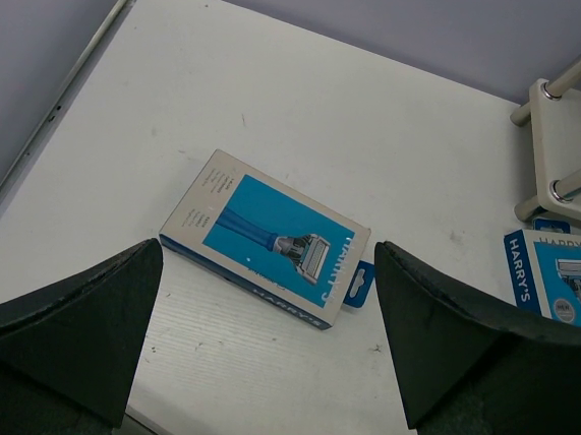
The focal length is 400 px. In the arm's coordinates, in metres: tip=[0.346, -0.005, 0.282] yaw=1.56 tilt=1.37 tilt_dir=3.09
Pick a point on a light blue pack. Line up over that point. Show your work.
Light blue pack: pixel (560, 270)
Going straight down, the gripper lands at: (222, 343)
Offset right in the picture ≈ 0.373 m
Offset up in the picture ≈ 0.088 m
Picture right, in the arm's axes = (cos(yaw), sin(yaw)) = (cos(1.56), sin(1.56)) = (0.011, 1.000)
Picture up, in the arm's axes = (-sin(yaw), cos(yaw)) = (-1.000, 0.011)
Move = offset right · picture right + offset up · picture up = 0.373 · (0.011, 1.000) + 0.088 · (-1.000, 0.011) = (-0.084, 0.374) m
New position = tip + move = (0.346, -0.005) + (-0.084, 0.374) = (0.262, 0.369) m
Length of the move = √((-0.084)² + 0.374²) = 0.383 m
Lined up to begin with (within 0.02 m)? 0.383 ≥ 0.02, so no
